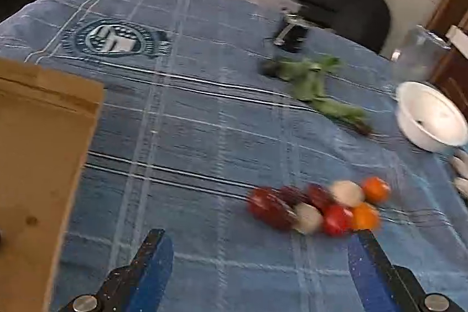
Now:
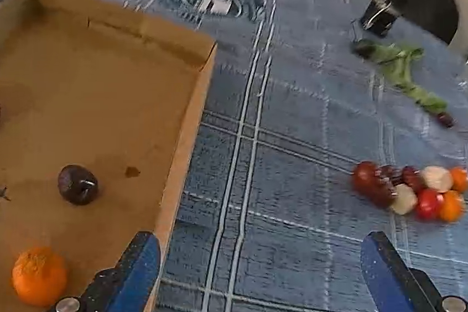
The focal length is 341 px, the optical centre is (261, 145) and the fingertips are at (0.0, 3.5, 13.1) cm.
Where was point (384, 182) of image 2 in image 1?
[280, 206]
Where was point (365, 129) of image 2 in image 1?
[267, 152]
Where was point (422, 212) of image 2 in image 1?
[330, 229]
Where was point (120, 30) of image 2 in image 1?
[22, 84]
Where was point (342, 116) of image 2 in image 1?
[243, 141]
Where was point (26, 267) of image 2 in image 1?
out of view
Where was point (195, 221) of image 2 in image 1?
[86, 262]
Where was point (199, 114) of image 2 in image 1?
[85, 159]
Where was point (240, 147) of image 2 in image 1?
[132, 187]
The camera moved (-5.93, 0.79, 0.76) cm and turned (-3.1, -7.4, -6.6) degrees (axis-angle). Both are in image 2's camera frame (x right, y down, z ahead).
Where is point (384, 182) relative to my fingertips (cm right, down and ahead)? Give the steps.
In image 1: (280, 206)
Lens distortion: too large to triangulate
Depth: about 28.7 cm
Right of the camera: about 10.9 cm
Down from the camera: about 3.3 cm
Offset = (right, down, depth) - fingertips = (10.9, 3.3, 28.7) - (0.0, 3.5, 13.1) = (10.9, -0.2, 15.6) cm
Between the fingers? no
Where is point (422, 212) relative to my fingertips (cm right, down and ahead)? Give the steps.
In image 1: (330, 229)
Lens distortion: too large to triangulate
Depth: about 30.2 cm
Right of the camera: about 15.8 cm
Down from the camera: about 6.5 cm
Offset = (right, down, depth) - fingertips = (15.8, 6.5, 30.2) - (0.0, 3.5, 13.1) = (15.8, 3.0, 17.1) cm
Between the fingers? no
